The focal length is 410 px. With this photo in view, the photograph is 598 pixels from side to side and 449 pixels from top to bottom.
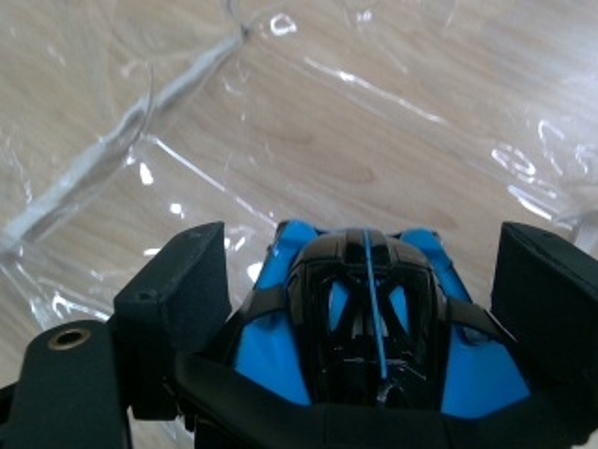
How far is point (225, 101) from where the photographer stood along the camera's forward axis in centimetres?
24.7

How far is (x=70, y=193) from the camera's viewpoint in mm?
222

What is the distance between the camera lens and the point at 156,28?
0.904 feet

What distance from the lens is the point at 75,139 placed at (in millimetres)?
237

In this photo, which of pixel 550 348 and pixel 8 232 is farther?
pixel 8 232

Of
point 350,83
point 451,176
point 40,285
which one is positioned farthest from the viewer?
point 350,83

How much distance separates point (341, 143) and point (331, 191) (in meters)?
0.033

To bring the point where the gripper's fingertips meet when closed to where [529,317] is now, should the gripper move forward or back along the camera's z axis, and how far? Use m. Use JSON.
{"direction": "back", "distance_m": 0.028}

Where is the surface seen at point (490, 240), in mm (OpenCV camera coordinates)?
(99, 8, 204)

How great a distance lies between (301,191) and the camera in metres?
0.219

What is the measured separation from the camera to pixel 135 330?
70mm

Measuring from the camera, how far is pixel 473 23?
0.274 meters

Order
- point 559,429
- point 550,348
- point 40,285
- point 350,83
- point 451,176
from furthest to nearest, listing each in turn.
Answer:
1. point 350,83
2. point 451,176
3. point 40,285
4. point 550,348
5. point 559,429

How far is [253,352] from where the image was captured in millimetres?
79

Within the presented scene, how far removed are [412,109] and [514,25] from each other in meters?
0.113

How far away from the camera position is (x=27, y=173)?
0.750ft

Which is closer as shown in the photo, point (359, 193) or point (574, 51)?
point (359, 193)

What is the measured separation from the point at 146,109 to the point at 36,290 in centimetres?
11.4

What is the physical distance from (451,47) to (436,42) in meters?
0.011

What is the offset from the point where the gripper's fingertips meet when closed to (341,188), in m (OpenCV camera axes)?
(0.006, -0.026, 0.108)

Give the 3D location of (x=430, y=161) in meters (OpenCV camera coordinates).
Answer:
(0.075, -0.035, 0.225)

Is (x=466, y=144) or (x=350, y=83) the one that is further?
(x=350, y=83)

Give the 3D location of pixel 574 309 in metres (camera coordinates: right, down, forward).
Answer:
(0.050, 0.015, 0.070)

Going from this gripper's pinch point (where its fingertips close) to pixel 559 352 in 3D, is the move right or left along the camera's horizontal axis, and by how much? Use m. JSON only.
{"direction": "right", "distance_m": 0.033}

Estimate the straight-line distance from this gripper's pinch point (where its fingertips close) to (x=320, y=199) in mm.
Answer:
107

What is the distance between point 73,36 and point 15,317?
184 mm
